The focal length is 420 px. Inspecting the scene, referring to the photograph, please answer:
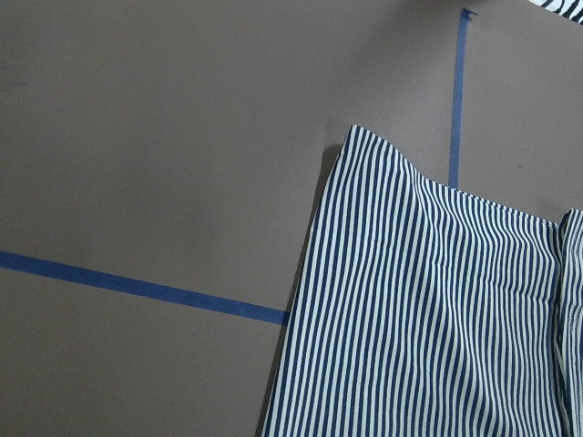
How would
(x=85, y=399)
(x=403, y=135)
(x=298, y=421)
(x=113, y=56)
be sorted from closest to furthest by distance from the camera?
(x=85, y=399)
(x=298, y=421)
(x=113, y=56)
(x=403, y=135)

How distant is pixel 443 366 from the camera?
1.077 feet

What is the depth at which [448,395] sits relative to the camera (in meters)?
0.325

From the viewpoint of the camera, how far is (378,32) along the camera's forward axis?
402mm

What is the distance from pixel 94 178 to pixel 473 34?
0.391m

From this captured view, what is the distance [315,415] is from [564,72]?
44.4 cm

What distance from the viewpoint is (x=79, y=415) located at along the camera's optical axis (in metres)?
0.256

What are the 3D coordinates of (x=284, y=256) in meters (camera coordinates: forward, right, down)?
(0.319, -0.005, 0.027)

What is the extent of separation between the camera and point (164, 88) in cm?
32.6

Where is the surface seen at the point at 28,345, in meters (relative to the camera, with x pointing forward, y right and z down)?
(0.258, -0.161, 0.076)

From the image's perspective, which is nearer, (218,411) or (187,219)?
(218,411)

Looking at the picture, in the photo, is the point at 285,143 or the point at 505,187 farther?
the point at 505,187

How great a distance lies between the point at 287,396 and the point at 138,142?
209mm

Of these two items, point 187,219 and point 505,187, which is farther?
point 505,187

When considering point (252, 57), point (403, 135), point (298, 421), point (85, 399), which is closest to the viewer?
point (85, 399)

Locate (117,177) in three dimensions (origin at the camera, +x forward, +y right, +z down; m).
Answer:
(0.299, -0.123, -0.031)

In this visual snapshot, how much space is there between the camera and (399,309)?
1.091ft

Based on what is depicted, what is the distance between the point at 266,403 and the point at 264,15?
316 mm

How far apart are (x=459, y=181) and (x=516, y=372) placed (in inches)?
6.59

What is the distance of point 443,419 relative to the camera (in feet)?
1.041

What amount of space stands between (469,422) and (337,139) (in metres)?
0.247

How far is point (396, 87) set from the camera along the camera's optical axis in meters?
0.391

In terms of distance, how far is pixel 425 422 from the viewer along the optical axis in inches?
12.27
